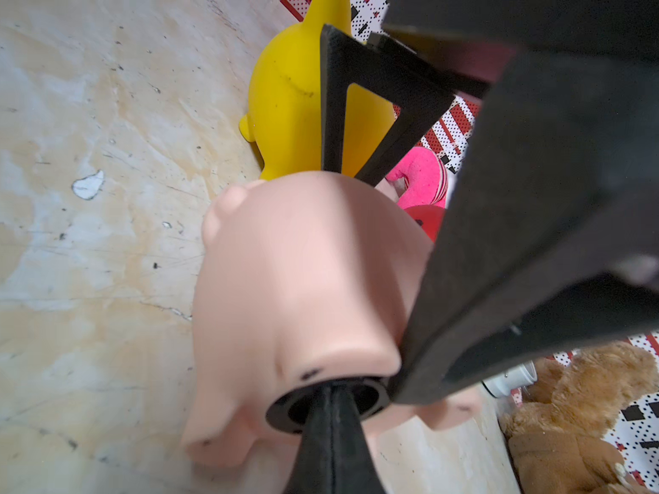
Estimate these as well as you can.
1. If I want the fingers aimed exactly at the pale pink piggy bank at [316, 260], how do I shift them without going forward? [cm]
left 0.4; up 5.2
